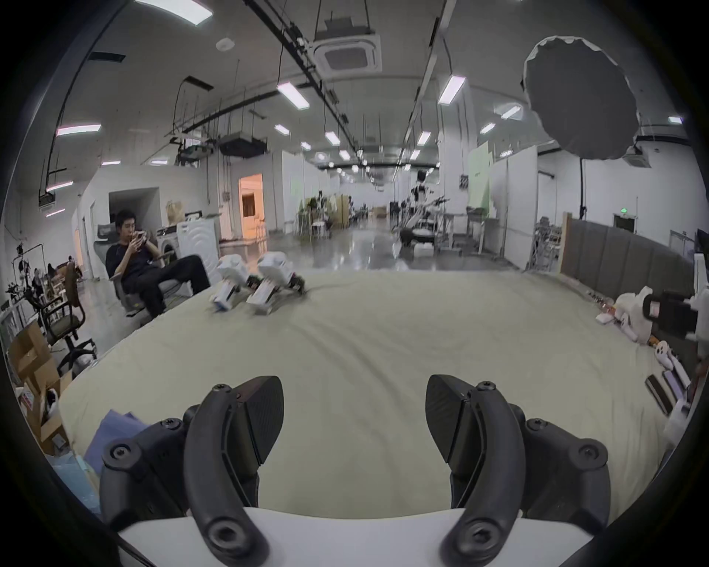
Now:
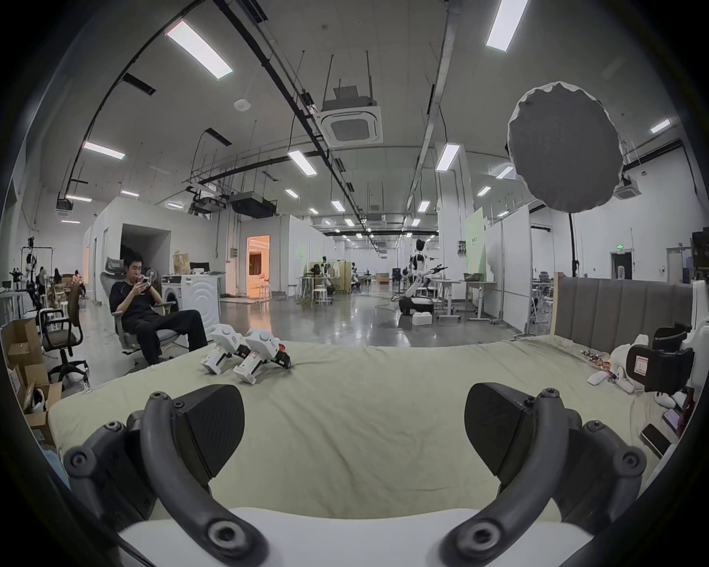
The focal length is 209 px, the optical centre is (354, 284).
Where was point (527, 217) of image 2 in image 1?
[535, 157]
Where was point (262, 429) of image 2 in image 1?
[289, 357]
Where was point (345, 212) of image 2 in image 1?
[340, 144]
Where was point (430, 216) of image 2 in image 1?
[430, 149]
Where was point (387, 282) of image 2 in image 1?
[384, 215]
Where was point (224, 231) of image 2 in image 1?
[214, 176]
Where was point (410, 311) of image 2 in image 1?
[411, 242]
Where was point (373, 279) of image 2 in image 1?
[370, 213]
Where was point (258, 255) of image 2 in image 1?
[251, 196]
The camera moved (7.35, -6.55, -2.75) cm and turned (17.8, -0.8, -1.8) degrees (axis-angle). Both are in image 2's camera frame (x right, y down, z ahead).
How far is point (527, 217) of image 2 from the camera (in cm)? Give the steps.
Match in image 1: (535, 157)
Lens distortion: too large to triangulate
Estimated depth ≈ 202.9 cm
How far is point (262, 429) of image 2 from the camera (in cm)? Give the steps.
Match in image 1: (289, 357)
Lens distortion: too large to triangulate
Estimated depth ≈ 38.1 cm
